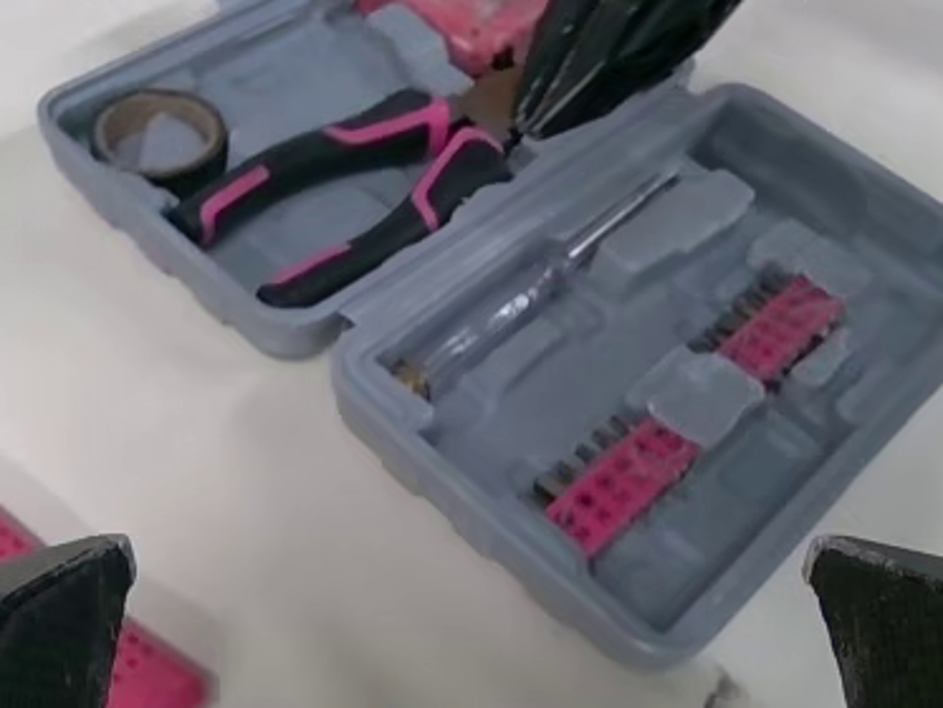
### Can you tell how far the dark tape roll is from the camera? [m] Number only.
0.314

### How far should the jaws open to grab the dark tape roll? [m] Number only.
0.044

